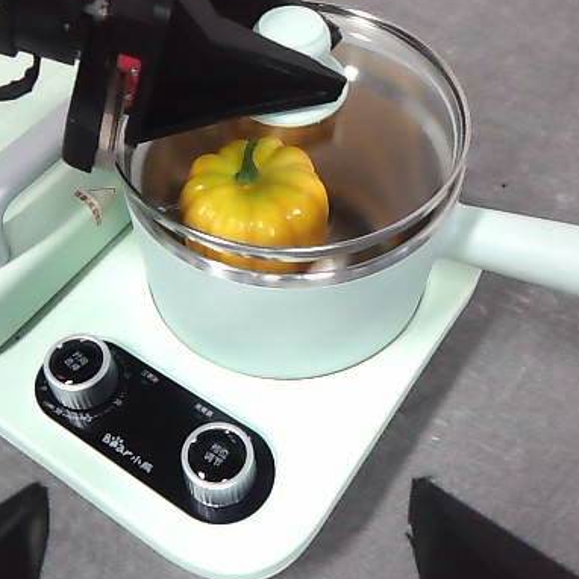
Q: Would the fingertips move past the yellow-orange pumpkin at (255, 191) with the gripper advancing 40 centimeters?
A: yep
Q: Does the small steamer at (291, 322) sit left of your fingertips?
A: nope
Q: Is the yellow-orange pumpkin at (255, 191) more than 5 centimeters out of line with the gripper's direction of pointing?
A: nope
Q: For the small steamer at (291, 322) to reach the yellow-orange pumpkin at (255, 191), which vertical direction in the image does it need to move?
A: up
